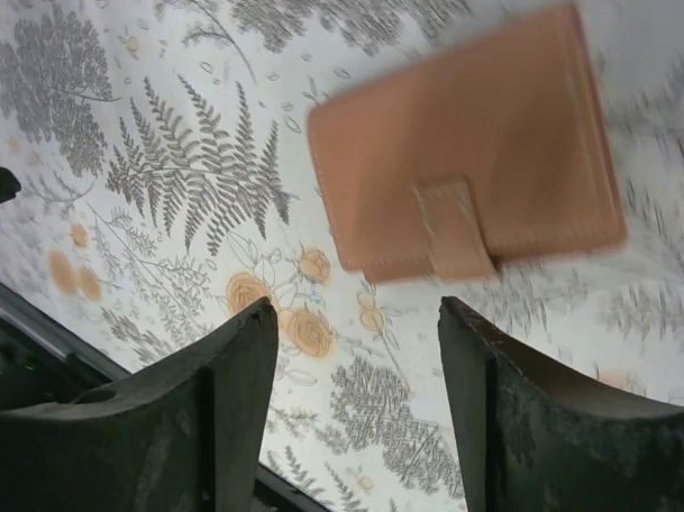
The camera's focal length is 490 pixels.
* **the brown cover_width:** 10.3 cm
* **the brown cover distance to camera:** 16.2 cm
